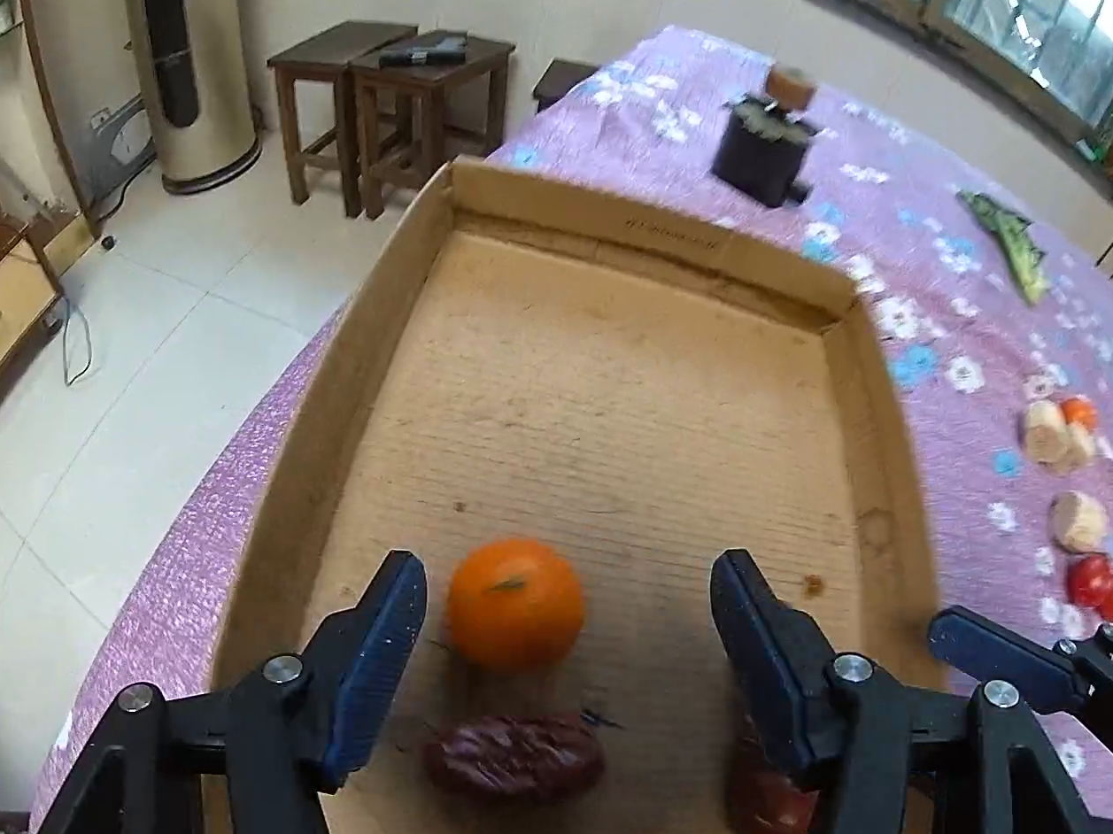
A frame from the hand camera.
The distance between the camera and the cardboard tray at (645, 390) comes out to 20.8 centimetres.
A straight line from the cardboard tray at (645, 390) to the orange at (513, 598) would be 10.8 centimetres long.
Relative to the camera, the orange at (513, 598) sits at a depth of 12.5 centimetres.
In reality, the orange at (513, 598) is 3.4 centimetres wide.
